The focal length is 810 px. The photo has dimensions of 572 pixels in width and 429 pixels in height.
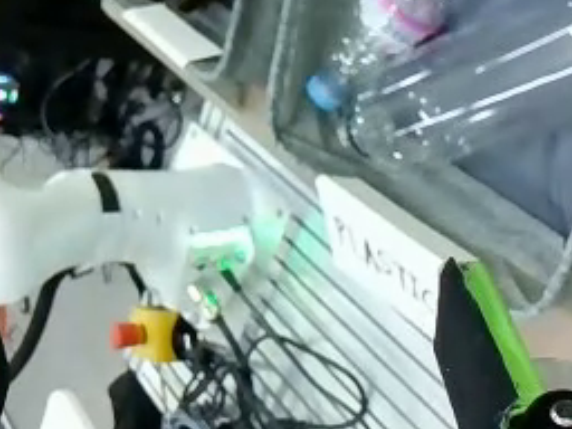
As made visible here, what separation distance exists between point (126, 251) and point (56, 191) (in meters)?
0.119

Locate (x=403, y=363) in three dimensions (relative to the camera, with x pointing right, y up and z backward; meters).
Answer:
(0.123, -0.155, -0.836)

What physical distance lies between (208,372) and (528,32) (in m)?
0.663

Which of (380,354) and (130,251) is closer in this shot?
(380,354)

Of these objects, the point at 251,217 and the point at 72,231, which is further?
the point at 251,217

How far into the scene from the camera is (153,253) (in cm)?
96.9

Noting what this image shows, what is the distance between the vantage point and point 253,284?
1.004 m

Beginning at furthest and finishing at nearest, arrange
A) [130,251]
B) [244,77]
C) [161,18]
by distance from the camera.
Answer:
[130,251]
[161,18]
[244,77]

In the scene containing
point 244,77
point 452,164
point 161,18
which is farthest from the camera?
point 161,18

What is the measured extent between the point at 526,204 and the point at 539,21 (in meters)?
0.127

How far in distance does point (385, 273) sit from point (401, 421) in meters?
0.302

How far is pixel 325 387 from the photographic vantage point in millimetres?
921

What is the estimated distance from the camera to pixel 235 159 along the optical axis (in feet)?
3.379

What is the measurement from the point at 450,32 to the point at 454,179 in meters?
0.111

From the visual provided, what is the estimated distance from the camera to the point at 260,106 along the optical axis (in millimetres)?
714

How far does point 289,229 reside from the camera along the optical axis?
0.962 metres

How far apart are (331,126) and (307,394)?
0.394m

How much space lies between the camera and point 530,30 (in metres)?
0.541

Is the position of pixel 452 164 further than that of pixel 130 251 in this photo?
No

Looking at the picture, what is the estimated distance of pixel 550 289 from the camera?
45.3cm

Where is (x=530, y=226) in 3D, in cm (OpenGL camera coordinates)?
(17.0, -1.1, -55.3)

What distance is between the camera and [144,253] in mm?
965

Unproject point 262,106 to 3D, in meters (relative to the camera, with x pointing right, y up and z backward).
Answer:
(-0.020, 0.095, -0.717)
